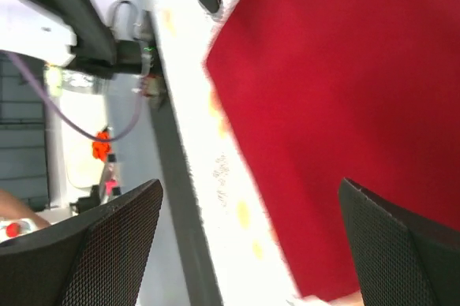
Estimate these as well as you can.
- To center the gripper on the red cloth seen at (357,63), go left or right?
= right
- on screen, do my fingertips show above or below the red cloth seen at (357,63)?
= below
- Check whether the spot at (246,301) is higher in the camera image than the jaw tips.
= no
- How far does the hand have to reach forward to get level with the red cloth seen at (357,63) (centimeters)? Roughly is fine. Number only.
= 8
